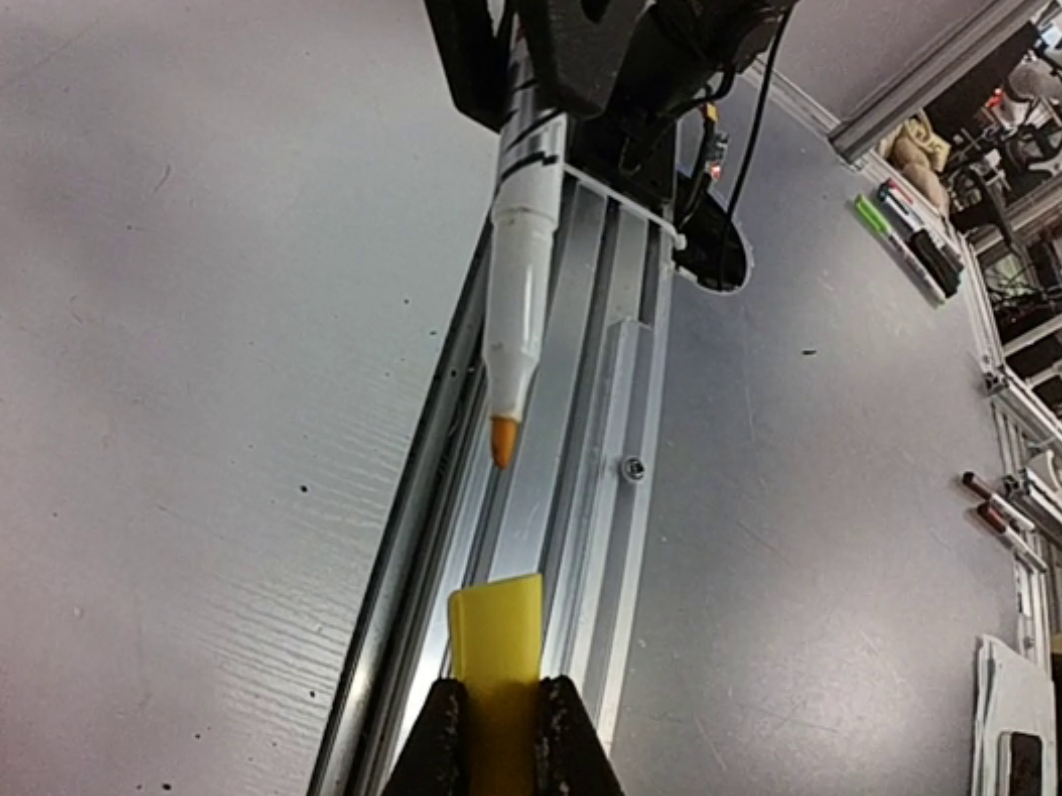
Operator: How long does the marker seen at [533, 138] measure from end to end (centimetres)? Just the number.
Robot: 5.6
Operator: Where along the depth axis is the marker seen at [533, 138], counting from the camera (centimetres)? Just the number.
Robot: 9.8
